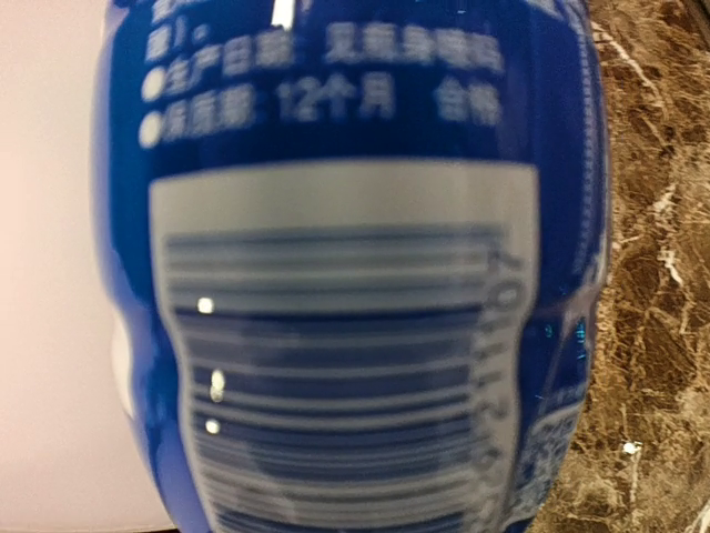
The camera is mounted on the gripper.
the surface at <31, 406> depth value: 0.432 m.
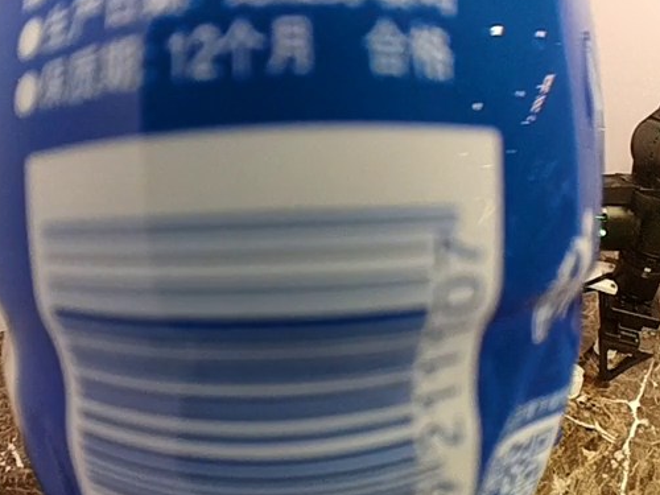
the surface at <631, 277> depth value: 0.401 m.
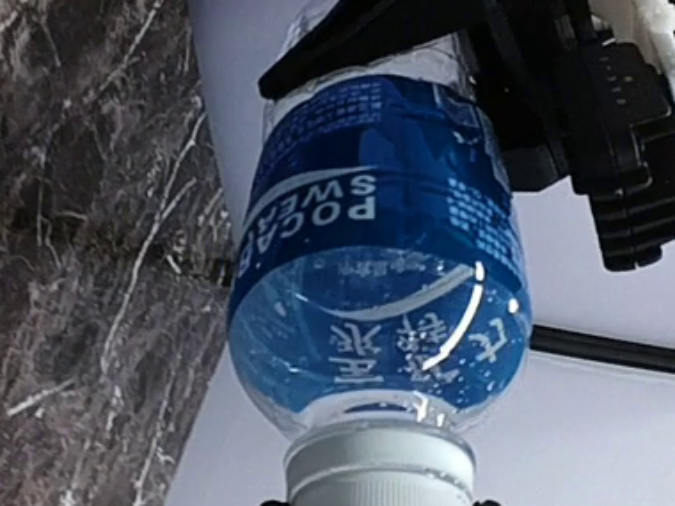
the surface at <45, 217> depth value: 0.390 m.
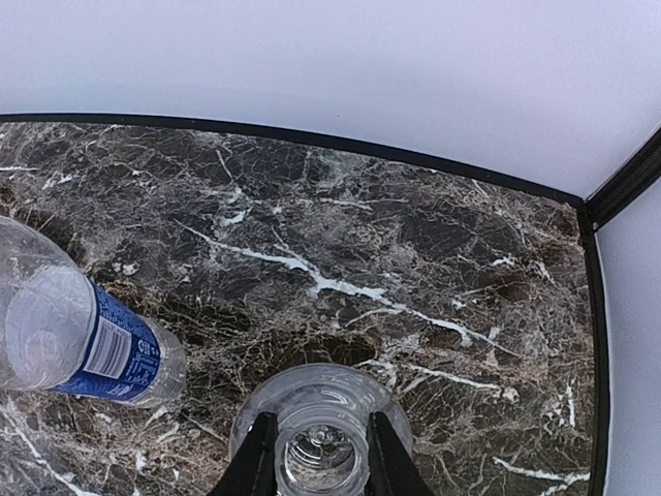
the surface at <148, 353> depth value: 0.177 m.
